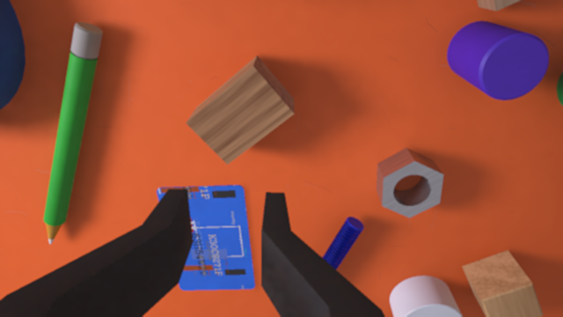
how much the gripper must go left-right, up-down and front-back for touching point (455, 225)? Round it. Right by 12 cm / down by 8 cm / forward by 10 cm.
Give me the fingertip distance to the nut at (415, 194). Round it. 14 cm.
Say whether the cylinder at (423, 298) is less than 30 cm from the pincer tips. Yes.
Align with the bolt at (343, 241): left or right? Right.
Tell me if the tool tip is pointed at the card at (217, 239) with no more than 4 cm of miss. No.
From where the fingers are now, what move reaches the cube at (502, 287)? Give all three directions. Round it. Right by 15 cm / down by 10 cm / forward by 7 cm.
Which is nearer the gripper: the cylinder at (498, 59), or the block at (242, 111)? The block.
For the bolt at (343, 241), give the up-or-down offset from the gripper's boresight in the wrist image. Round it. Down by 8 cm.
